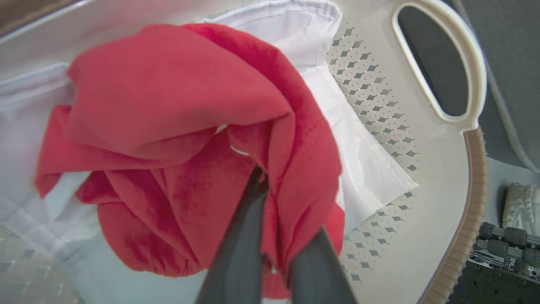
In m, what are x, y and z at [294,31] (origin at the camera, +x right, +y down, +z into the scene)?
(0.021, -0.098, 0.177)

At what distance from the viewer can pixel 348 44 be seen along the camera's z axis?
0.183 meters

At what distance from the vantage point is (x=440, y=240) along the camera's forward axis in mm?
175

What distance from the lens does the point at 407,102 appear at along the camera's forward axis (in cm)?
17.6

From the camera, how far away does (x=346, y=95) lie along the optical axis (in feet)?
0.704

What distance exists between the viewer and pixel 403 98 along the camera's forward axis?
176 millimetres

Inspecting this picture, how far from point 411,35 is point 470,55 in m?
0.209

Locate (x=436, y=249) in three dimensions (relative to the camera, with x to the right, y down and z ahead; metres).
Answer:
(0.143, 0.090, 0.172)

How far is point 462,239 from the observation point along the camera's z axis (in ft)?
0.545

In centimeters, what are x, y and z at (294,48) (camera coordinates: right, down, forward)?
(2.3, -8.8, 18.8)

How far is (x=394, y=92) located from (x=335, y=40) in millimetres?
70

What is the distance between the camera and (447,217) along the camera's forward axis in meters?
0.175

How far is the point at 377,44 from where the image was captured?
0.166 meters

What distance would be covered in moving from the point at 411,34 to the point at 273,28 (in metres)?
0.246

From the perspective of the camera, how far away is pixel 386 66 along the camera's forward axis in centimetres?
17.1
